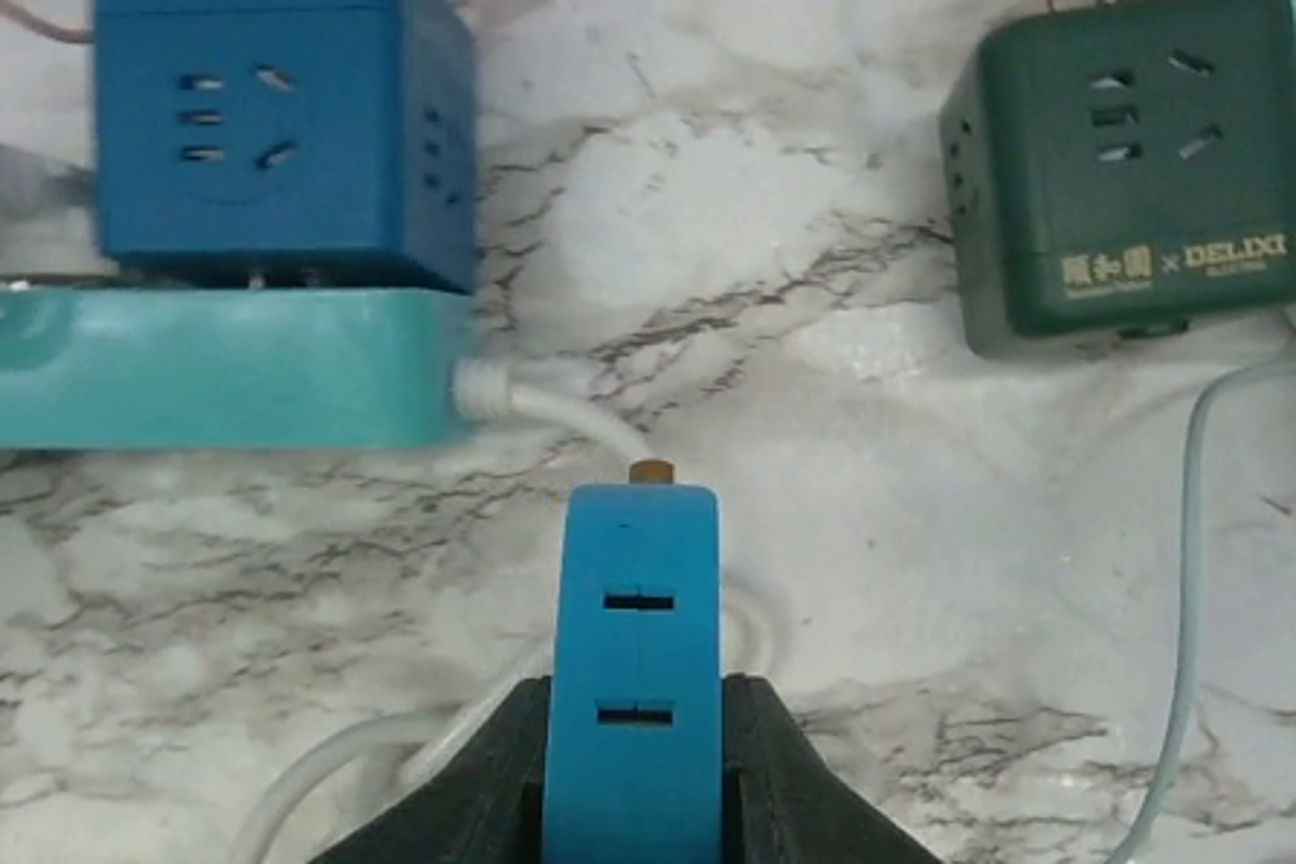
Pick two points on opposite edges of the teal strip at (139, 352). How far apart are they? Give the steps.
Real size ≈ 3.1 cm
Endpoints: (139, 288), (139, 447)
Size in pixels = 447 - 288 = 159 px
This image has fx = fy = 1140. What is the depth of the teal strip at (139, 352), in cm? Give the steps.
Depth = focal length × real size / size in pixels = 1140 × 3.1 / 159 = 22.2 cm
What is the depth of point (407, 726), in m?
0.28
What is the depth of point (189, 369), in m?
0.22
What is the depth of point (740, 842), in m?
0.10
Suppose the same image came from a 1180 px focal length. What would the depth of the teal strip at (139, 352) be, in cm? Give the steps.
Depth = focal length × real size / size in pixels = 1180 × 3.1 / 159 = 23.0 cm
